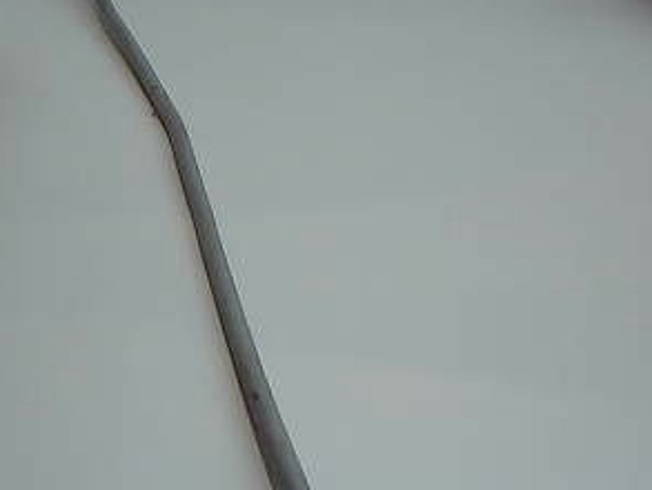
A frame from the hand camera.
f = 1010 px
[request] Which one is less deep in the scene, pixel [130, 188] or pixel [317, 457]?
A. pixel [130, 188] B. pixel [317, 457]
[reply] B. pixel [317, 457]
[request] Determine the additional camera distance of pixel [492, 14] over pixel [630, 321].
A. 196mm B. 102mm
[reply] A. 196mm
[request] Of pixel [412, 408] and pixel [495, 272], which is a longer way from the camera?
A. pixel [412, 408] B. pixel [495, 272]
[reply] B. pixel [495, 272]
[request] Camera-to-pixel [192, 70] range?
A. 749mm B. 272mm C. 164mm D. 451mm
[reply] D. 451mm
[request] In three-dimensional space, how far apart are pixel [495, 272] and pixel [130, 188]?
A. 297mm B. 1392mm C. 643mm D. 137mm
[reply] D. 137mm
